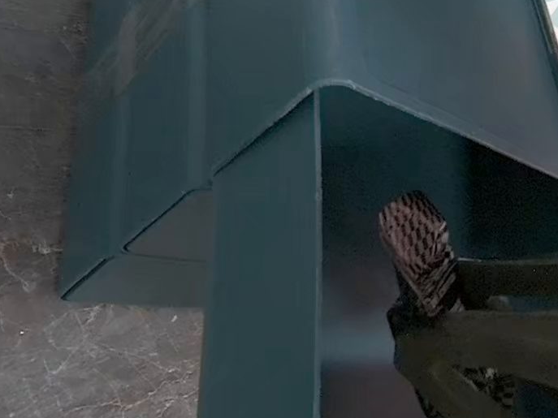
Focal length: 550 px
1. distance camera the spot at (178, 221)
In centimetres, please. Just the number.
23.7
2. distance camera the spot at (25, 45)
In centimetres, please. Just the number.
36.6
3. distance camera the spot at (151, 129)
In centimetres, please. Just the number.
25.8
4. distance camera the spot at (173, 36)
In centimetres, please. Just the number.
25.7
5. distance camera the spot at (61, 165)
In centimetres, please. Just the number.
35.2
